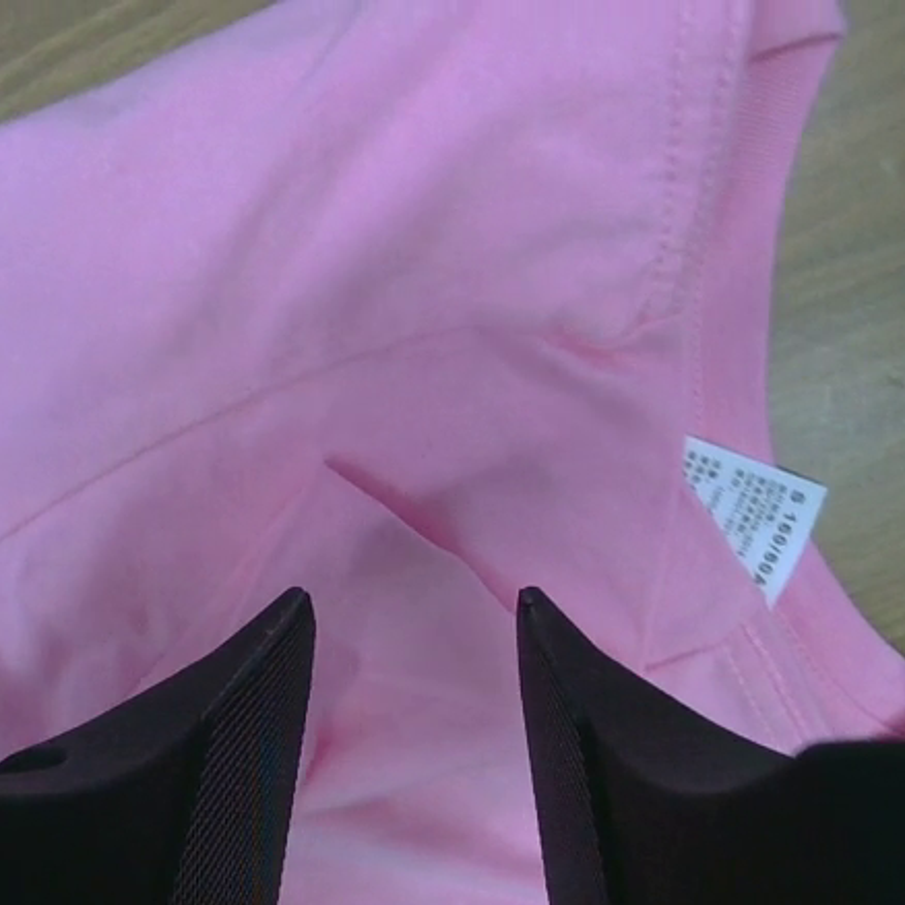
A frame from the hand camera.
Would the white tag located at <765, 507> survive a crop that discards everything to the left of the gripper?
yes

To bring the white tag located at <765, 507> and the gripper together by moving only the white tag located at <765, 507>, which way should it go in the camera view: left or right?
left

